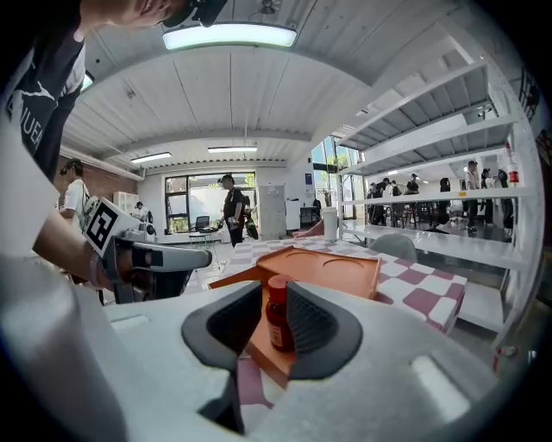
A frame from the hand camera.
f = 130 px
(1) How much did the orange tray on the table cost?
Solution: The photo doesn't show the tray's price, so I can't tell.
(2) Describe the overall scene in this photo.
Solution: A fisheye view from a gripper shows its two black fingers around a small red-capped container, near an orange tray on a table with a checkered cover. A person leans in on the left beside another gripper-like device with a black-and-white square marker. Behind them is a bright room with white shelves on the right, large windows and several people in the background.
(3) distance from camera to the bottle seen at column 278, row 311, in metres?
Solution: 0.13 metres.
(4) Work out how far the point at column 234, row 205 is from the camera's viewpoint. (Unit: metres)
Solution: 2.10 metres.
